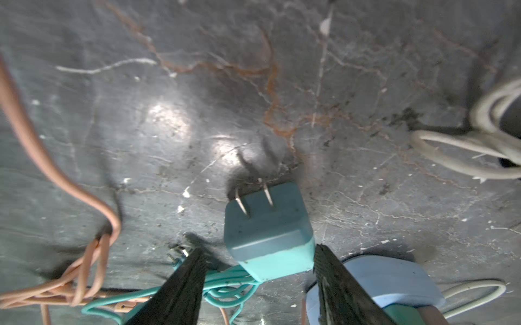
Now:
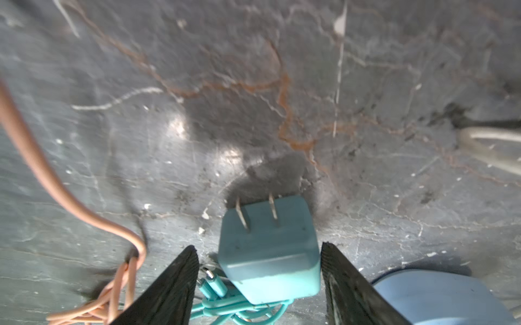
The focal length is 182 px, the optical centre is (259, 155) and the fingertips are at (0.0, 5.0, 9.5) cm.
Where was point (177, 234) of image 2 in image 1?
[155, 211]
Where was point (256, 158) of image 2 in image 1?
[241, 140]
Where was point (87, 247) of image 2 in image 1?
[53, 221]
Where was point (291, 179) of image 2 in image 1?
[271, 164]
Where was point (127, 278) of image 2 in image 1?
[97, 256]
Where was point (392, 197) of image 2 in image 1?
[357, 187]
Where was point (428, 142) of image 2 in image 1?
[388, 140]
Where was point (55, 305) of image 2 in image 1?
[6, 286]
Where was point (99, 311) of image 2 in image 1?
[62, 289]
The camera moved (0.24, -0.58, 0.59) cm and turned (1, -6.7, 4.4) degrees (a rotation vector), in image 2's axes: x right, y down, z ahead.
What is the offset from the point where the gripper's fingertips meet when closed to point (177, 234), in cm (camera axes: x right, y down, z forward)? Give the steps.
In image 1: (155, 211)
Lens distortion: small, but non-square pixels can throw off triangulation
Depth by eye ≈ 10.2 cm
Right of the camera ≈ -4.6 cm
Down from the camera ≈ 4.1 cm
Offset = (right, down, depth) − fingertips = (-4.6, 4.1, 10.2) − (0.0, 5.0, 9.5) = (-4.6, -0.9, 0.7) cm
Between the fingers? maybe
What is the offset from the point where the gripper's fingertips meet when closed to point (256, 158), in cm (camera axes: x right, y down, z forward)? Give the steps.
In image 1: (241, 140)
Lens distortion: small, but non-square pixels can throw off triangulation
Depth by eye ≈ 7.8 cm
Right of the camera = (x − centre x) × depth / focal length = (256 − 259) × 7.8 / 182 = -0.1 cm
Down from the camera = (y − centre y) × depth / focal length = (158 − 155) × 7.8 / 182 = 0.1 cm
Offset = (right, down, depth) − fingertips = (-0.1, 0.1, 7.8) − (0.0, 5.0, 9.5) = (-0.1, -4.9, -1.7) cm
Between the fingers? no
